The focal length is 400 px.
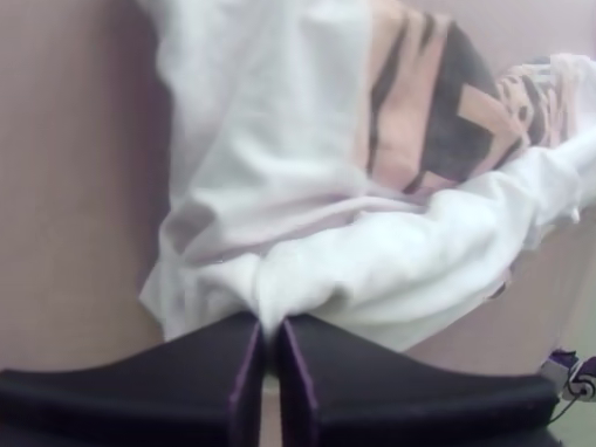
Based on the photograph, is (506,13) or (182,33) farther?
(506,13)

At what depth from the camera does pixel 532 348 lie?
1.668 feet

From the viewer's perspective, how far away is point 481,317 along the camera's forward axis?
0.352m

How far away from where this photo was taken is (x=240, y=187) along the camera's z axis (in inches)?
4.53

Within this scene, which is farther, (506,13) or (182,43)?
(506,13)

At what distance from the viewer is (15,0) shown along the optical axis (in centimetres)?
10.1

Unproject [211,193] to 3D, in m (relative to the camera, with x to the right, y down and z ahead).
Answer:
(-0.025, -0.008, 0.113)

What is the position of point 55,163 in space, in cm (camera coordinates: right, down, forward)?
(-8.9, -2.2, 12.9)

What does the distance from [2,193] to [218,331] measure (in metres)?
0.104

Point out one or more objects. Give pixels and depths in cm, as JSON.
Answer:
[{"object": "t-shirt", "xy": [238, 122], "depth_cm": 11.5}]

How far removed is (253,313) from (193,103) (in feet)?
0.210

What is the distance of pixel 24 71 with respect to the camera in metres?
0.112

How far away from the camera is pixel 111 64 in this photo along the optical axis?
13.0cm

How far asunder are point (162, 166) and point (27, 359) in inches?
4.12

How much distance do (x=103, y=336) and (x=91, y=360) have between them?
14 mm

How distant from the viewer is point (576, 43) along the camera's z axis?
35.7 cm

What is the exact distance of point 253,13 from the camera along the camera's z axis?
0.396ft

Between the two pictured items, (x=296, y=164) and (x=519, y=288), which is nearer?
(x=296, y=164)
